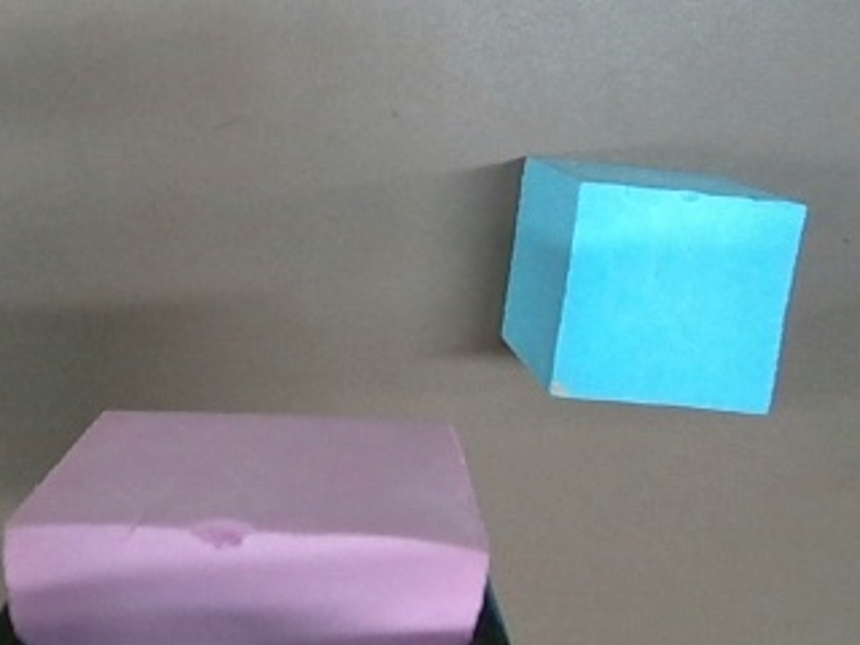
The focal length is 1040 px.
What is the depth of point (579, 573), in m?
0.350
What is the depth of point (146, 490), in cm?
14.3
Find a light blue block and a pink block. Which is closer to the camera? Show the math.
Light blue block: at (649, 275), depth ≈ 27.3 cm
Pink block: at (248, 592), depth ≈ 12.9 cm
Comparison: 12.9 < 27.3
Answer: pink block
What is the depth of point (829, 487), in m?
0.347
